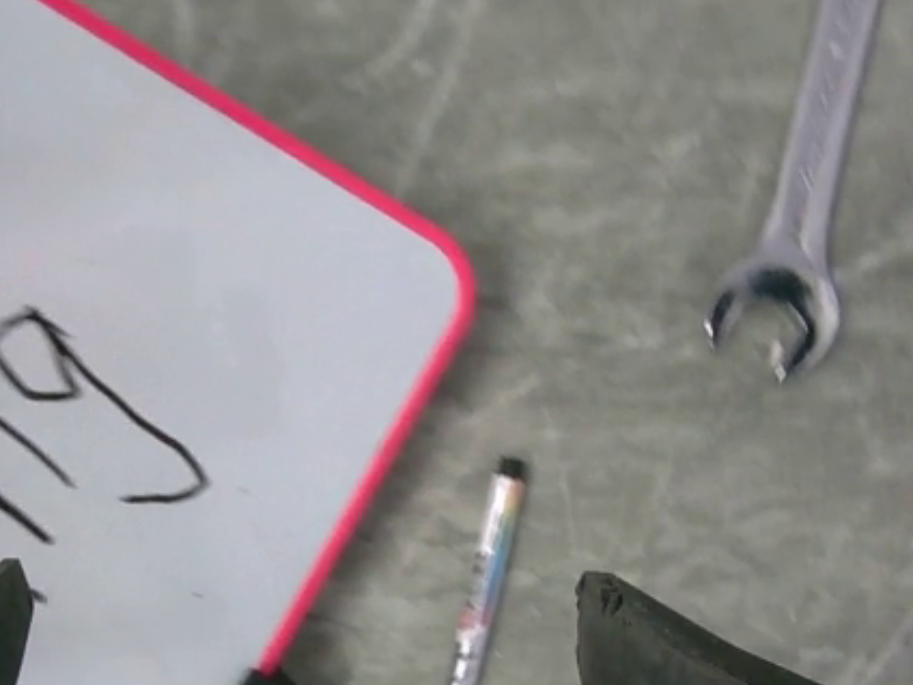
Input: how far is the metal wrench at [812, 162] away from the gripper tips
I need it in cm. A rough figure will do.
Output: About 28 centimeters.
